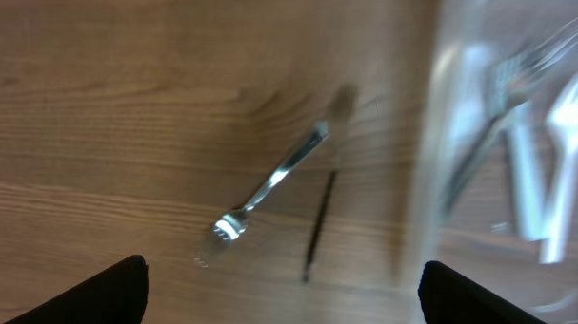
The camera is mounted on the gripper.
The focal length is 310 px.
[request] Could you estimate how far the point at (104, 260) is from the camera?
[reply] About 36.1 cm
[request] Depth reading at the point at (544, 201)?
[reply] About 27.7 cm
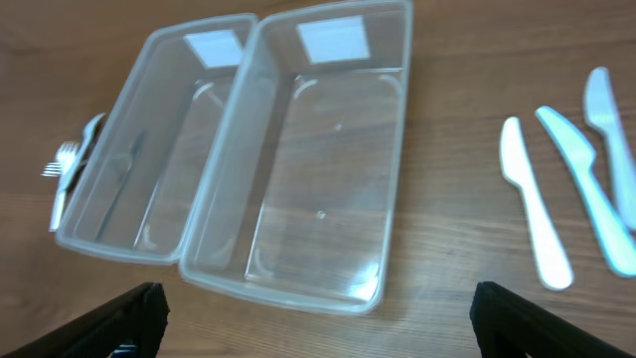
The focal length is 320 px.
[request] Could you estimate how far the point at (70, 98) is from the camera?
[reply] About 66.7 cm
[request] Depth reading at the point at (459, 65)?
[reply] About 39.7 cm
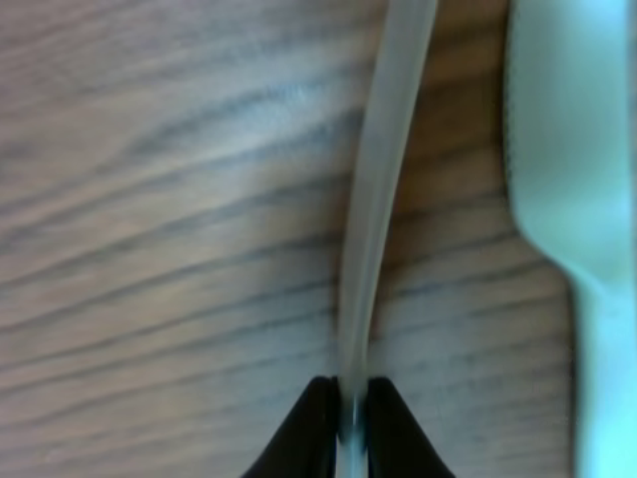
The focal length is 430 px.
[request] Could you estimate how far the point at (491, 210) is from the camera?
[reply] About 9.0 cm
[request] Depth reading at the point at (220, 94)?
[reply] About 8.6 cm
